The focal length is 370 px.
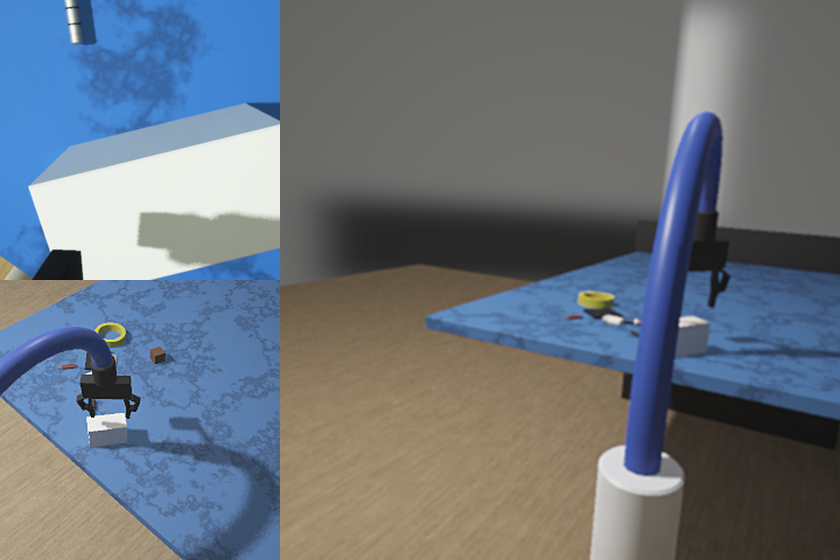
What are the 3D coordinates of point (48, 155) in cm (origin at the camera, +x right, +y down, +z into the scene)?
(-4.8, 0.8, 20.1)

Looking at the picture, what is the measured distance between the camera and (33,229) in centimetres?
21.1

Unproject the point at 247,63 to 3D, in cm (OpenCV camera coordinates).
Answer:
(5.6, -4.0, 18.5)

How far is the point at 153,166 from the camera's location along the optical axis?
0.133 metres

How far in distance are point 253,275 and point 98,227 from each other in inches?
4.68

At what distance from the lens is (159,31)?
0.184 metres

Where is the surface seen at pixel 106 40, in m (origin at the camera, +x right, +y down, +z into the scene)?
(-0.017, -0.050, 0.187)

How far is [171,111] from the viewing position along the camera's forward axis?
193mm

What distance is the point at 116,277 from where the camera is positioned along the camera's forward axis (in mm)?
143

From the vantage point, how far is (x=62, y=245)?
0.141 m

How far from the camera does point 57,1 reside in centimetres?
18.4

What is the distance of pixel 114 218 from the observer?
5.44 inches

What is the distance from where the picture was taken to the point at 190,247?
0.139 m

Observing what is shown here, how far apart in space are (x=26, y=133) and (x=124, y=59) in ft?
0.214
